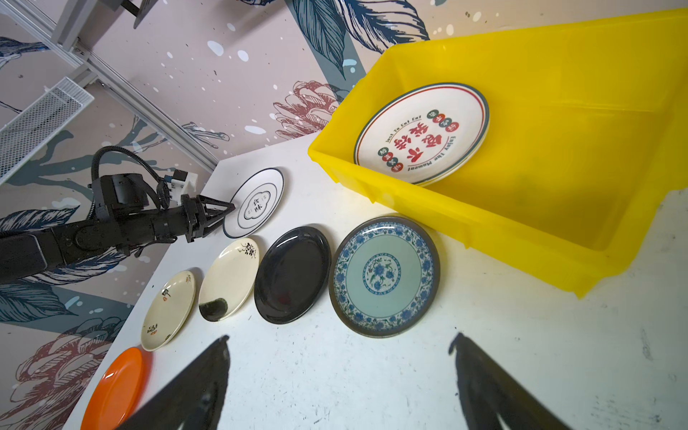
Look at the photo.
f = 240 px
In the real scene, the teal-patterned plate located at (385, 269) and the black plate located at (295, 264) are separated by 16.1 centimetres, point to point.
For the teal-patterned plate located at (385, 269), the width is 14.5 centimetres.
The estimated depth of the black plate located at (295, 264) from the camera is 40.6 centimetres.
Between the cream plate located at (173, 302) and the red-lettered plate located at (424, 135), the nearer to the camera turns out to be the red-lettered plate.
